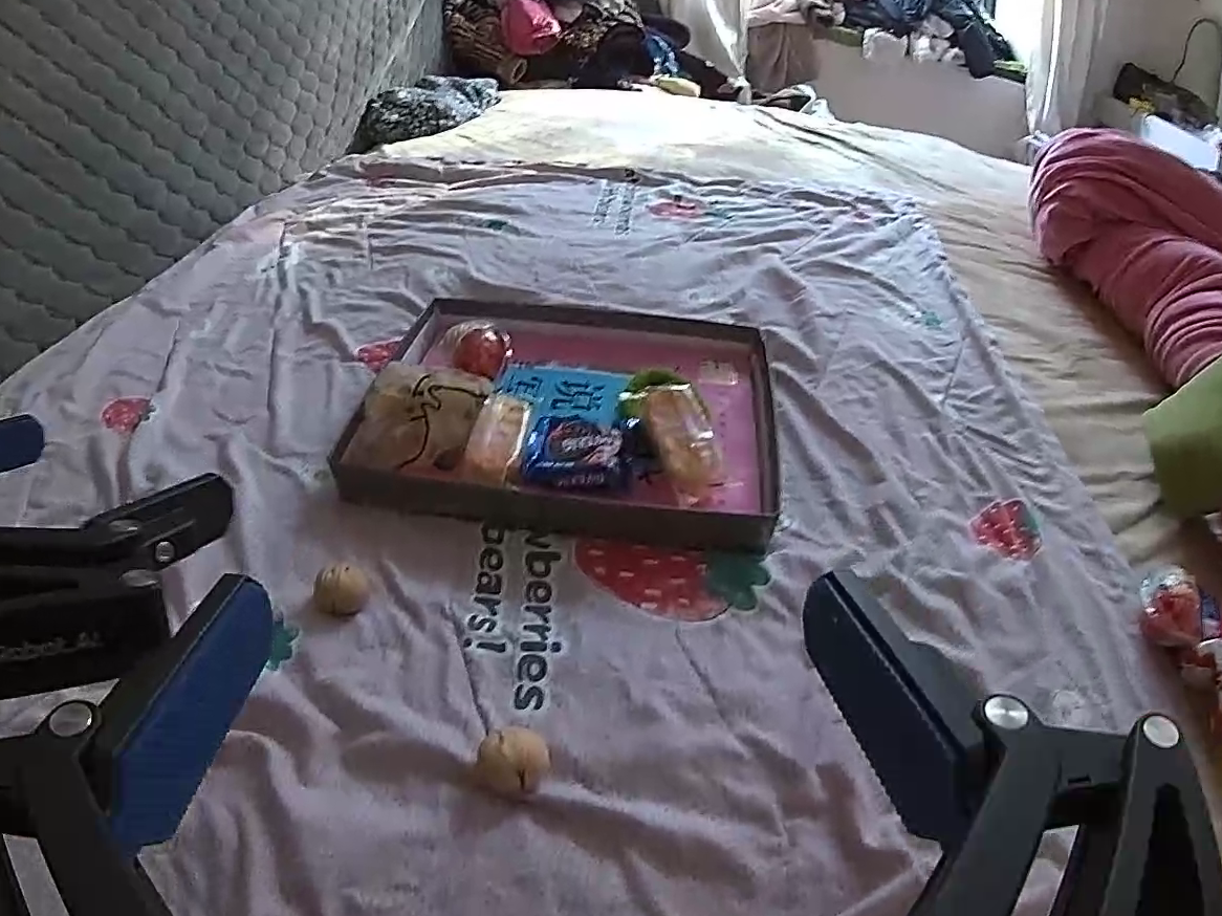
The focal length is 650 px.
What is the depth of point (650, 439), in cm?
44.7
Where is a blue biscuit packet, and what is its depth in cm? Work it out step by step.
Pixel: (568, 452)
Edges: (524, 451), (624, 456)
Size in the image = √((624 − 524)² + (456 − 451)²) = 100 px
Real size ≈ 7.0 cm
Depth = focal length × real size ÷ size in the image = 650 × 7.0 ÷ 100 = 45.5 cm
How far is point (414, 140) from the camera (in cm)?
124.4
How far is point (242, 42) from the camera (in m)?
0.91
